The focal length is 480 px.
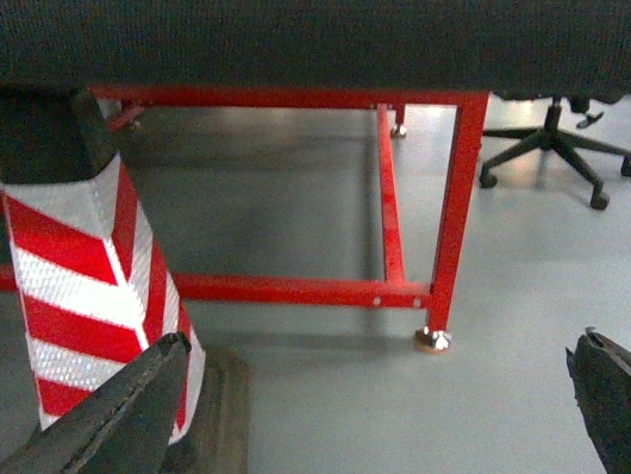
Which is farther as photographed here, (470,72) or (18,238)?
(18,238)

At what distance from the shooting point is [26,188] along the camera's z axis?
1.838ft

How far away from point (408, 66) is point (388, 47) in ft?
0.034

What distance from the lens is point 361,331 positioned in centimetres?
105.9

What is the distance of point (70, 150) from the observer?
0.551 meters

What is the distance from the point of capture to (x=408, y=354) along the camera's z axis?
3.290 feet

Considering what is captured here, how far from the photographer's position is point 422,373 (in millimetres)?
961

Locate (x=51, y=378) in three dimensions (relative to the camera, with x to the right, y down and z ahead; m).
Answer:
(-0.358, 0.193, 0.660)

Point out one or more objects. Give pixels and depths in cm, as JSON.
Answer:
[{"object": "office chair", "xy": [551, 131], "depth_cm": 167.4}]

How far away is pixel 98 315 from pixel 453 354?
699 mm

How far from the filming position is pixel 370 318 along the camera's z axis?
1090 mm

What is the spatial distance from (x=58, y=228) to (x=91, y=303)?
0.106 meters

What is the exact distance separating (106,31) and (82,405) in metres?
0.138

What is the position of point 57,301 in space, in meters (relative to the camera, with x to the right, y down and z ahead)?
(-0.327, 0.083, 0.617)

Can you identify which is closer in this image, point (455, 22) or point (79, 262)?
point (455, 22)

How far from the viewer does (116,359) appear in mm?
657

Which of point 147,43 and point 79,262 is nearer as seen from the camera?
point 147,43

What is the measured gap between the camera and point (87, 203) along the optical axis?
0.574 m
